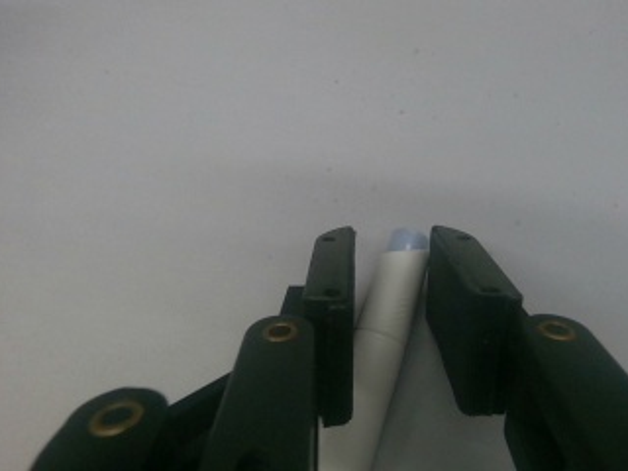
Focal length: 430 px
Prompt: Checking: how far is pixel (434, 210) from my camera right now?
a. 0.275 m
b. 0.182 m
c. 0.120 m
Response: c. 0.120 m

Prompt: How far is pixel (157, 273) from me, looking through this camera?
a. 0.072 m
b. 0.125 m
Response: b. 0.125 m

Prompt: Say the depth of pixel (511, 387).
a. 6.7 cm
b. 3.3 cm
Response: a. 6.7 cm

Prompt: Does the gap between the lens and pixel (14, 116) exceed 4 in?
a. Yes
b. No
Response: a. Yes

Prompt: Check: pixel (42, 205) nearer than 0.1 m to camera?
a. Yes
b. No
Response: b. No

